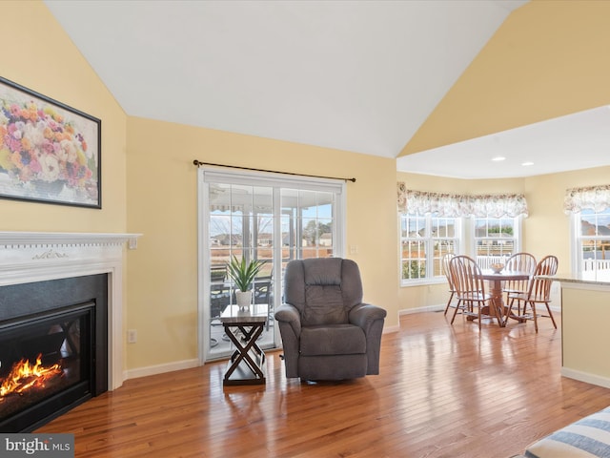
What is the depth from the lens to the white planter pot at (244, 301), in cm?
346.1
